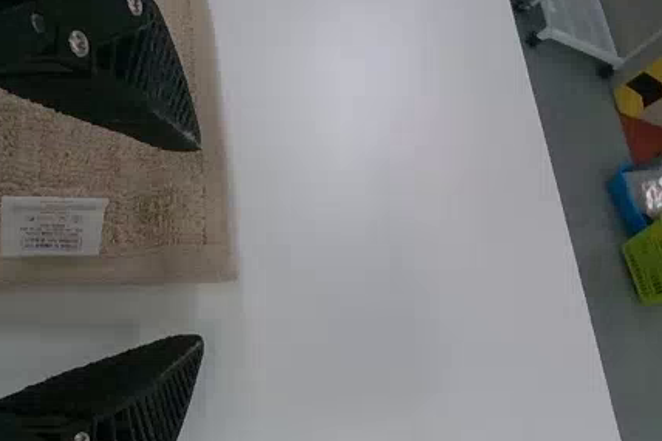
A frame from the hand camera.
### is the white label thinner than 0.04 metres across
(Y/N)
Y

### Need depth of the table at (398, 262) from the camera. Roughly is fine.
0.27 metres

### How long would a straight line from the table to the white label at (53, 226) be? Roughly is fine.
0.14 metres

